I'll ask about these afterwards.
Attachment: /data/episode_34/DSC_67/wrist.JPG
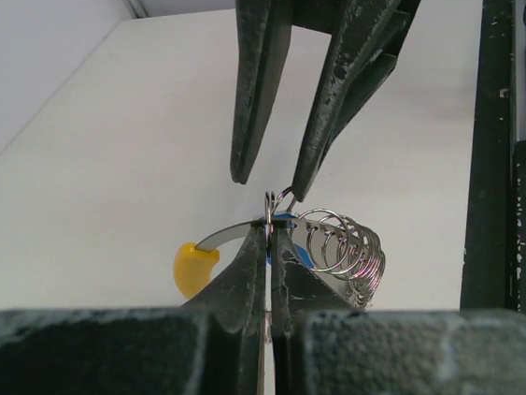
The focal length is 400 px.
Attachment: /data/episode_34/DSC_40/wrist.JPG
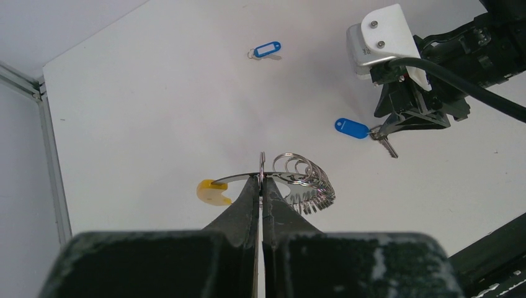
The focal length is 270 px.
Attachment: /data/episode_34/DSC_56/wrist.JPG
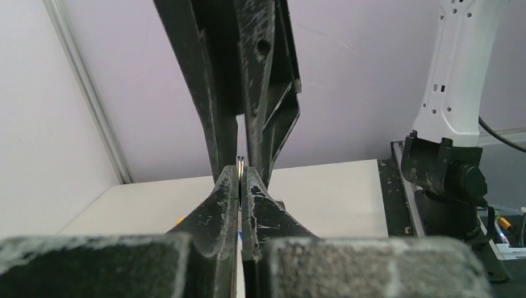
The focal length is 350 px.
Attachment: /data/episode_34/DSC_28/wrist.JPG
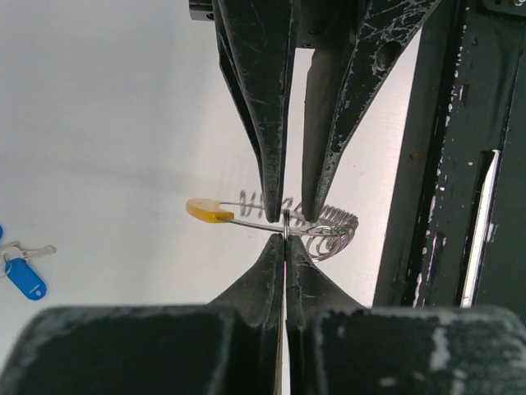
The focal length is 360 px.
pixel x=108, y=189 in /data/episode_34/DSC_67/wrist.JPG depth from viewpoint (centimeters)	53.6
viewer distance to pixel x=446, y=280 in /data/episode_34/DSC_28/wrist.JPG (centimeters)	34.4
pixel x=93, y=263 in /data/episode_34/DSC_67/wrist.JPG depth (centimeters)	46.3
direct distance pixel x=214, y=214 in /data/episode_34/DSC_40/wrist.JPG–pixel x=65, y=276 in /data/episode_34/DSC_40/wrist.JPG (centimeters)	36.6
